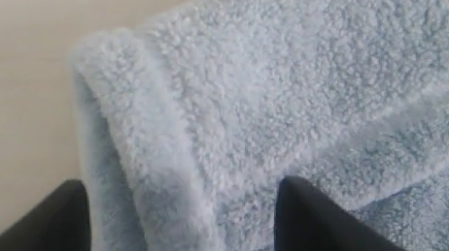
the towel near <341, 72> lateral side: right
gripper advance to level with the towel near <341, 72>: 42 millimeters
